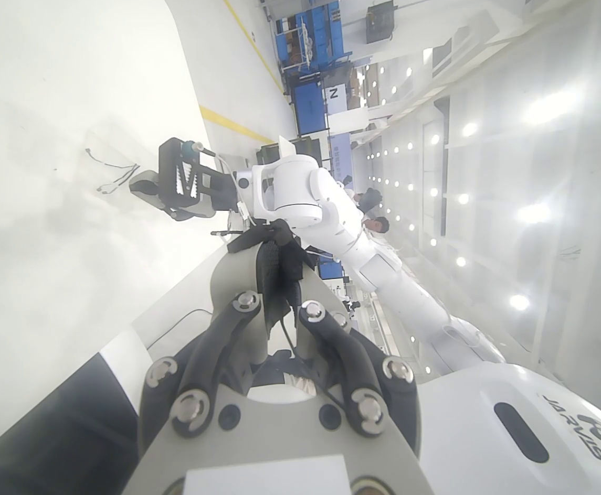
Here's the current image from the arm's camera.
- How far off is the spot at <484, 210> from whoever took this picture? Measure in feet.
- Maybe 15.4 feet.
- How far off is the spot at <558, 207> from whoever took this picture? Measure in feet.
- Maybe 11.9 feet.
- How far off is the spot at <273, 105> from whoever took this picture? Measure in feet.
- Maybe 13.6 feet.
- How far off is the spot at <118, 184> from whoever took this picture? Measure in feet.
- Maybe 1.2 feet.
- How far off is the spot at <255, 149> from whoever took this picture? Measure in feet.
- Maybe 10.0 feet.
